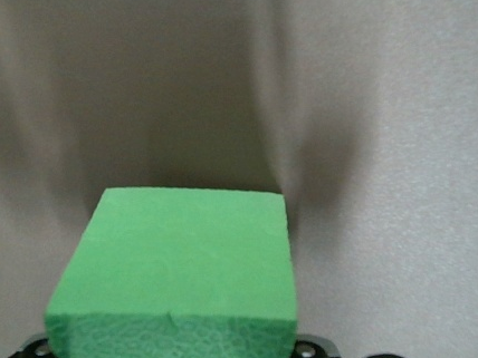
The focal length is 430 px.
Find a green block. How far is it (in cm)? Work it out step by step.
Pixel: (170, 318)
Endpoints: (48, 306), (295, 306)
Size in pixels = 295 - 48 = 247 px
Actual size ≈ 5.8 cm
Distance from the camera = focal length * actual size / size in pixels = 430 * 5.8 / 247 = 10.1 cm
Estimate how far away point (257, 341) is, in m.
0.099
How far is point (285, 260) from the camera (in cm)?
11.5
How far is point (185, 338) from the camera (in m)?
0.100
